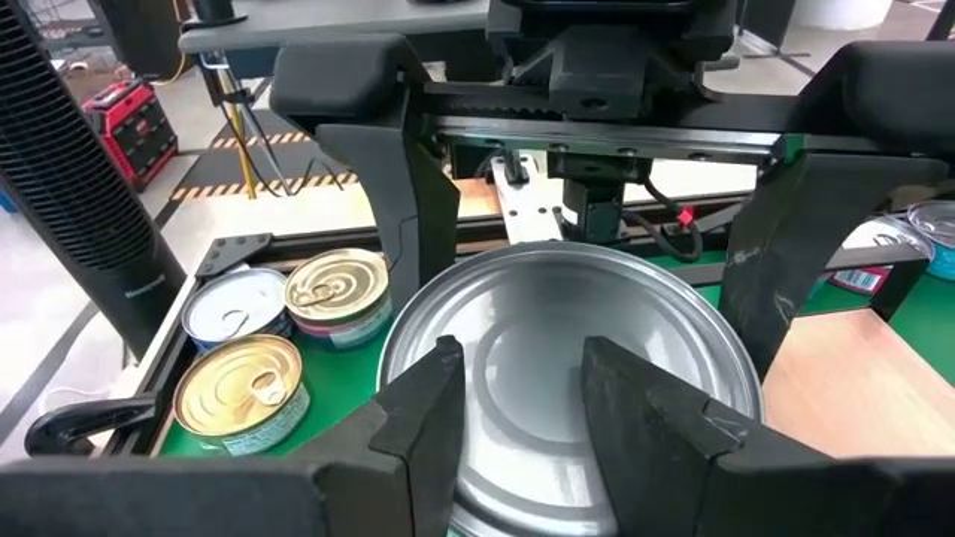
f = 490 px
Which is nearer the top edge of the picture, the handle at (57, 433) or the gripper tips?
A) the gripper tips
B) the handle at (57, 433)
A
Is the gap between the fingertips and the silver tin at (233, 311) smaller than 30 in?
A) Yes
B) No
A
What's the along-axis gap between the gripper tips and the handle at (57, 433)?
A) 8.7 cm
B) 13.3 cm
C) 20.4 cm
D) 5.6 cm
B
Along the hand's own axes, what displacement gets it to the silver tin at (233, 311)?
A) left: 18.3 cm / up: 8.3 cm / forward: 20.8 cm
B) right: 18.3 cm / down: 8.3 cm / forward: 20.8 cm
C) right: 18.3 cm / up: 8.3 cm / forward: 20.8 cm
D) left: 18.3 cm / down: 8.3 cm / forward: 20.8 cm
D
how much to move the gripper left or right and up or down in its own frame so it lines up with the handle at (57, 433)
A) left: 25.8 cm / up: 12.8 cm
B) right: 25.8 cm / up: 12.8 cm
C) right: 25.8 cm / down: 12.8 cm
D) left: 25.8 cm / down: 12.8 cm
D
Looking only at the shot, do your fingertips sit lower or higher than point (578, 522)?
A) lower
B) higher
B
